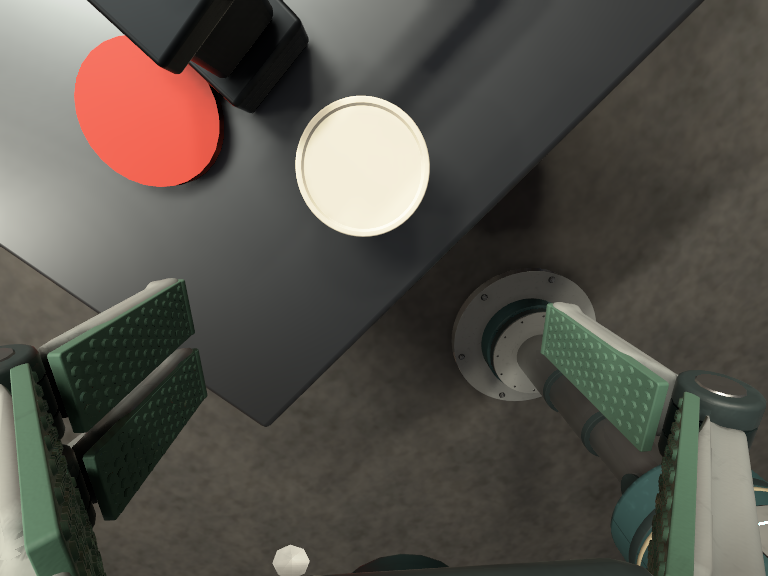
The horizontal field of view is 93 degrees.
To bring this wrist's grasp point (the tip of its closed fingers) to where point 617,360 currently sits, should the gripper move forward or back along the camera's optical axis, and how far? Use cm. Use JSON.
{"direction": "back", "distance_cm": 4.7}

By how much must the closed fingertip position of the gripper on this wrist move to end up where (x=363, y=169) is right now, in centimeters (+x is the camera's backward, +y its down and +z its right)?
(-13.8, -12.3, -1.3)

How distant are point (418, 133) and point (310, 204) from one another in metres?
0.109

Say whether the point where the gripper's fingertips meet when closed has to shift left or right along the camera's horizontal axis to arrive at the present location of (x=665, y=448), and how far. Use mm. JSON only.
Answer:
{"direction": "right", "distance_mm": 89}

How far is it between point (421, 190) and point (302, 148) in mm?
106

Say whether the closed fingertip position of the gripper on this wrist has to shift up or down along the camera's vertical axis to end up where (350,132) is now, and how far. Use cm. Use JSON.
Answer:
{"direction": "up", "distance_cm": 15.1}

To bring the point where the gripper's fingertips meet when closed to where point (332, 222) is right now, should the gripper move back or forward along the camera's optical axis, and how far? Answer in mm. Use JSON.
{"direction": "forward", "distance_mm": 149}

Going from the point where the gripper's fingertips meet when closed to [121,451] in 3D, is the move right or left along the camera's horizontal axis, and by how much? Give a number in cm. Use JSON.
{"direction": "left", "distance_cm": 8.1}

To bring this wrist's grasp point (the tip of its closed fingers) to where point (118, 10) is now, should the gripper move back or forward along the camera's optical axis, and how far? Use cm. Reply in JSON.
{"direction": "forward", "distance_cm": 2.8}

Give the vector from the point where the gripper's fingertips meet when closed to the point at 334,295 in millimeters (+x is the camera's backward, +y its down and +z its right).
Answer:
(-250, -13, -52)

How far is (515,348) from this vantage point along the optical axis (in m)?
1.302

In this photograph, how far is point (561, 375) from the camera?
3.551 ft

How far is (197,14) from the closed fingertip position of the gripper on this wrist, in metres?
0.205

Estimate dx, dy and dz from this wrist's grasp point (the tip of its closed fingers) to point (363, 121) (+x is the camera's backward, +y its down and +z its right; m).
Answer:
(-0.126, -0.159, -0.012)

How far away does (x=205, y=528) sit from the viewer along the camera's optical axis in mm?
1708

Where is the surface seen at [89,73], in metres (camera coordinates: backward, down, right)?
(-0.331, -0.194, -0.266)

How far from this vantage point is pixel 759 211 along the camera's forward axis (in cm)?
135.2

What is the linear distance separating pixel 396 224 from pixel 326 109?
10.9 centimetres

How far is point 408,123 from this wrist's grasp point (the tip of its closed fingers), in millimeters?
203

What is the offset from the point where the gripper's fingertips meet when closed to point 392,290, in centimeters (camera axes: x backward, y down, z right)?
(-25.2, -1.9, 1.5)
